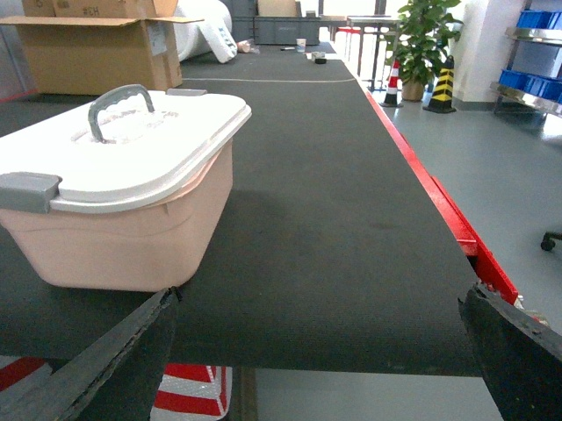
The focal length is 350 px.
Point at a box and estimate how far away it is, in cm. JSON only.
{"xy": [115, 231], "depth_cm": 34.4}
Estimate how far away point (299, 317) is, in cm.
40.2
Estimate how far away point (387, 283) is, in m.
0.437
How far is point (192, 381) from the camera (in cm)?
91.0
